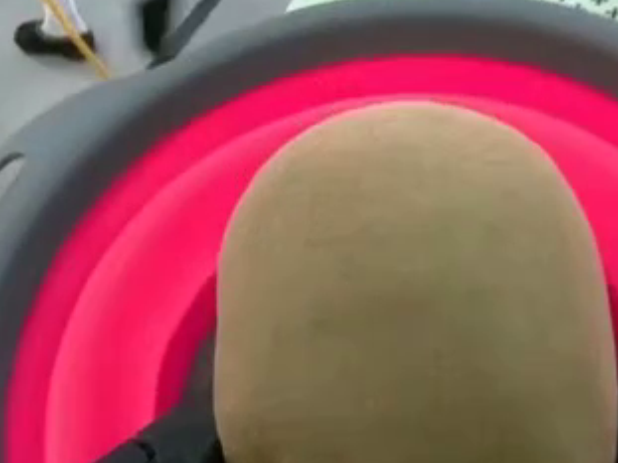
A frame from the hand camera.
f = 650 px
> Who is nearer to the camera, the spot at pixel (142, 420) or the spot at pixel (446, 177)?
It's the spot at pixel (446, 177).
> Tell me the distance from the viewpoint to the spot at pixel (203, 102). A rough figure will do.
19 centimeters from the camera.
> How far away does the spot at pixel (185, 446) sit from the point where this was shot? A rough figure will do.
I'd estimate 7 centimeters.
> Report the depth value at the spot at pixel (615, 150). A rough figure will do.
About 17 centimeters.
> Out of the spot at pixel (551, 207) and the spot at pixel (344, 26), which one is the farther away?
That's the spot at pixel (344, 26).
